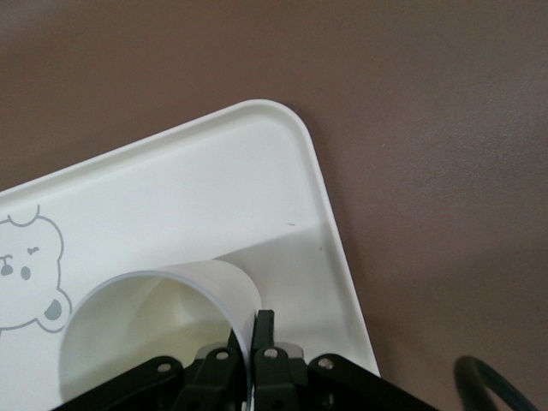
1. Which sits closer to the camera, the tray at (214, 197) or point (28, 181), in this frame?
the tray at (214, 197)
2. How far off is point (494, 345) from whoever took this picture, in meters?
0.174m
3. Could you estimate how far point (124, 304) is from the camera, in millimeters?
166mm
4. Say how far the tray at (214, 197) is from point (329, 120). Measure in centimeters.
8.3cm
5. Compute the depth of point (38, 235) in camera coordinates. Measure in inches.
9.1in
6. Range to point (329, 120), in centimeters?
19.5cm
